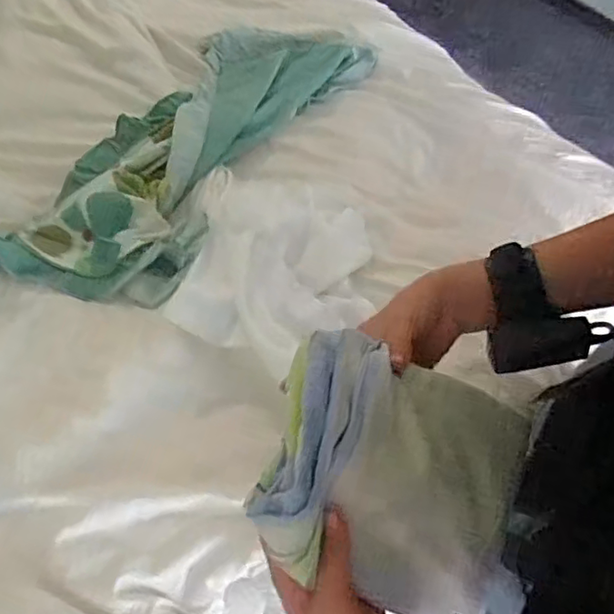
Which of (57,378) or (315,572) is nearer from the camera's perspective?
(315,572)

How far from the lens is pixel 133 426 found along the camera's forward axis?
73.8 centimetres

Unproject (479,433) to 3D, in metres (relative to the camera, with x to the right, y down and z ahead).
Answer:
(0.125, 0.091, 0.437)

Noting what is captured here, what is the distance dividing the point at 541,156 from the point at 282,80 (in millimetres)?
443

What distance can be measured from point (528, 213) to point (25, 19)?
0.950 meters

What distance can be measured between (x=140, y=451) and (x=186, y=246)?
0.921ft

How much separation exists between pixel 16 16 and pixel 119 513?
911mm

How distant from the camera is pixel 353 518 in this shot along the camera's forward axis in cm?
36.2

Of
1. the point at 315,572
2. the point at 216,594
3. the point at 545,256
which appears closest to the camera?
the point at 315,572

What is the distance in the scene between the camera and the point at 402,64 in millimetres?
997

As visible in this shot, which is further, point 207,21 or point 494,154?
point 207,21

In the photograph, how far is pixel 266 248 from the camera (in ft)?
2.740

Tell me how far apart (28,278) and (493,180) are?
0.712 metres

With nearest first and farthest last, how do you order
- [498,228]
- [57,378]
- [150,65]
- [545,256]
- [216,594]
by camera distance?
1. [545,256]
2. [216,594]
3. [57,378]
4. [498,228]
5. [150,65]

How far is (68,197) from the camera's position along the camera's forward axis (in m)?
0.912

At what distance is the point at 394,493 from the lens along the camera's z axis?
38.2 centimetres

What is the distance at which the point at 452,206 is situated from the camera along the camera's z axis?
89.9 centimetres

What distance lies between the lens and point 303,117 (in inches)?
37.83

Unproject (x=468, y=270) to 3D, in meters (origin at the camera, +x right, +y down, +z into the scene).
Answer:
(0.125, -0.029, 0.459)

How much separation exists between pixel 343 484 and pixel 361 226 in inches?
22.74

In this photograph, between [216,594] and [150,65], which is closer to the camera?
[216,594]

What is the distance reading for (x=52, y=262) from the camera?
2.813 feet

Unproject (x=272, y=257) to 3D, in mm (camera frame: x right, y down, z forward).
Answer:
(-50, -71, 831)
